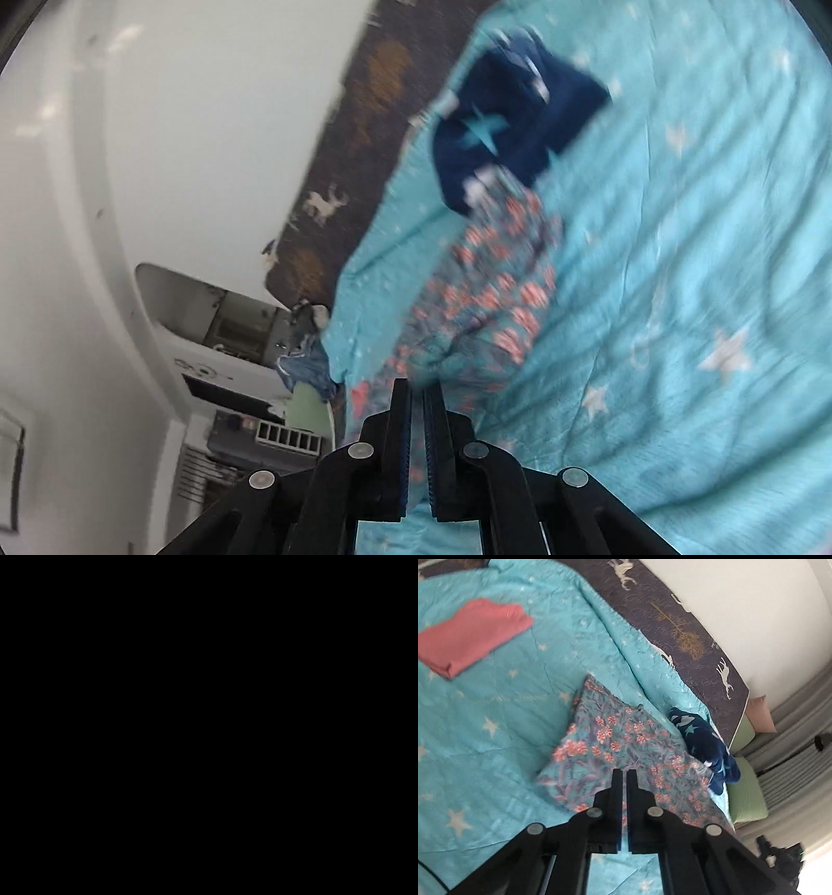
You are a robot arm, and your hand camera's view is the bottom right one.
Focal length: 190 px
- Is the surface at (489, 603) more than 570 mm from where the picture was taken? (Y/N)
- N
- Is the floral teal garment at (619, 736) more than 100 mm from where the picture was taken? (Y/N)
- Y
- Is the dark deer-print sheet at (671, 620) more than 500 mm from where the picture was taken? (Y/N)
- Y
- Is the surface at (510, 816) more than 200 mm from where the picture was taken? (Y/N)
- N
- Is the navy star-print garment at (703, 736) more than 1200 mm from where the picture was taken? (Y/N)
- N
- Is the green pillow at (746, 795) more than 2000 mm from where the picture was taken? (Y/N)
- N
